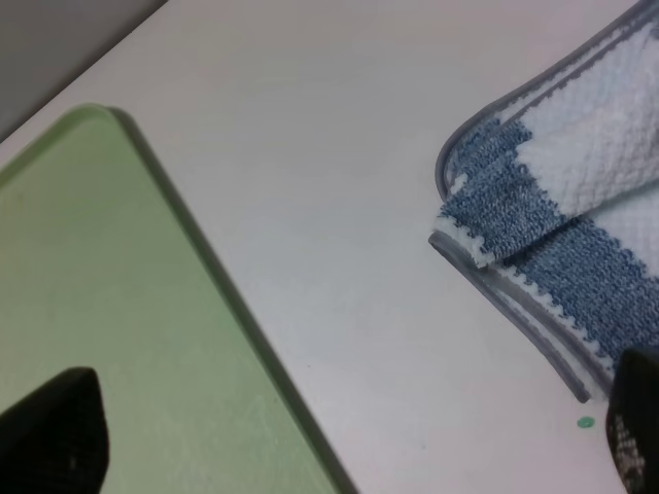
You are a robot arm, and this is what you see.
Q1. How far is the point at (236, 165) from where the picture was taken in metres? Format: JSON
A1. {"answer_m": 0.460}

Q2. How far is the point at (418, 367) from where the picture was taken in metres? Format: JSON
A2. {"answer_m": 0.379}

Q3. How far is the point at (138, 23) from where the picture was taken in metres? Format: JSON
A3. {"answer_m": 0.534}

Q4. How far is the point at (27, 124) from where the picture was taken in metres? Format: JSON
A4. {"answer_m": 0.558}

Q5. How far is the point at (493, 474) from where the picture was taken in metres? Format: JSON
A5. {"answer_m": 0.351}

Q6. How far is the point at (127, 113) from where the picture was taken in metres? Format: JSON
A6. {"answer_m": 0.509}

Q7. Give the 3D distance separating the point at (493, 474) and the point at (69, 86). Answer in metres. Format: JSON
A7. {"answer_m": 0.451}

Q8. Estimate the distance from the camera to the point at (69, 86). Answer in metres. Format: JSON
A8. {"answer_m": 0.542}

